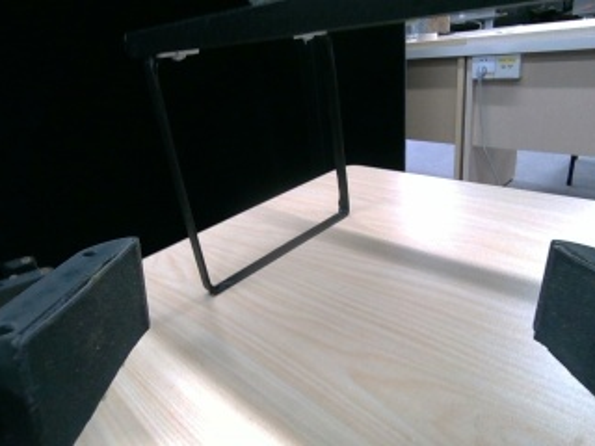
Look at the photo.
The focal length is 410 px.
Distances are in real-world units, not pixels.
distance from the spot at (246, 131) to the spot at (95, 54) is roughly 41 cm
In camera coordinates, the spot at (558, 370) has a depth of 24 cm.
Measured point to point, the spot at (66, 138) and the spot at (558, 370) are 104 cm apart.
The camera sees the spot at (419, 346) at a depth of 28 cm.
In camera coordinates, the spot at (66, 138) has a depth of 95 cm.
